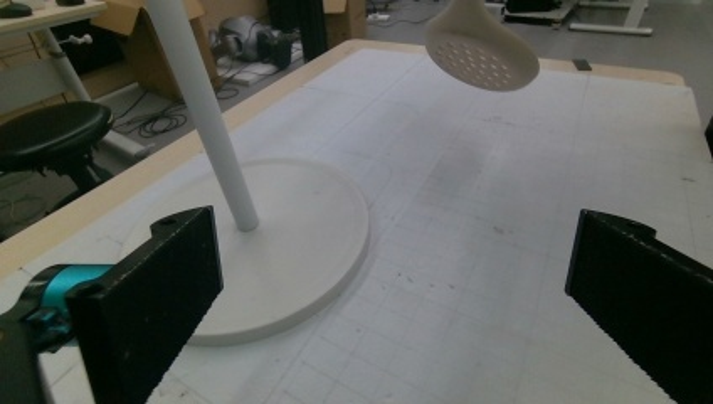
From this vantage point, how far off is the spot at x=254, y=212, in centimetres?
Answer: Looks like 31.1 cm.
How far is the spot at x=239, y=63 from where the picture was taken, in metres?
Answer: It's 2.702 m away.
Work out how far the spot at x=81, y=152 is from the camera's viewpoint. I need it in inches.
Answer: About 39.0 in.
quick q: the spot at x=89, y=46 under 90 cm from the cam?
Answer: No.
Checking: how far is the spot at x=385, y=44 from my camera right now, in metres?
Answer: I'd say 0.714 m.
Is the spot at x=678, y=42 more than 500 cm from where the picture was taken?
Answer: No.
